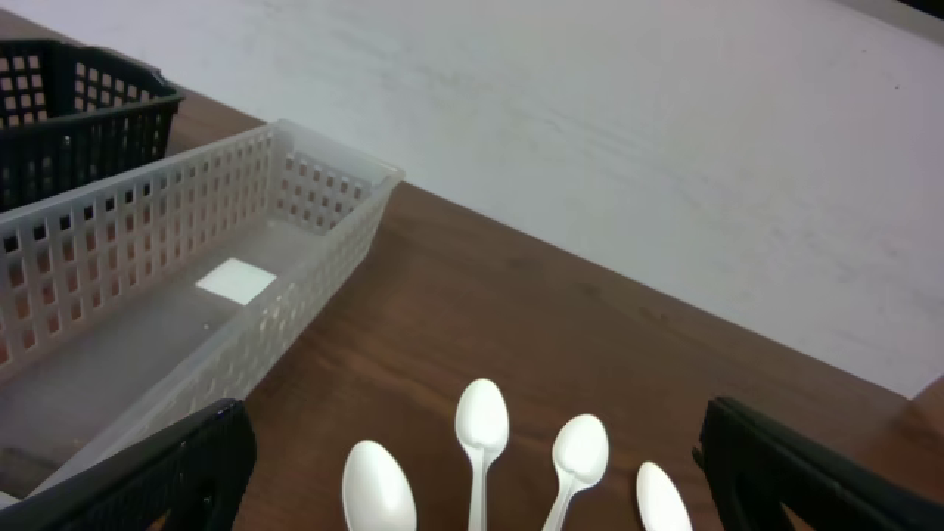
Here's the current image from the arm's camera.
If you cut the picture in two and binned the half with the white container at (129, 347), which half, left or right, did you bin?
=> Left.
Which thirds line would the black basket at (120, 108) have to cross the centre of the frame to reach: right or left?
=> Right.
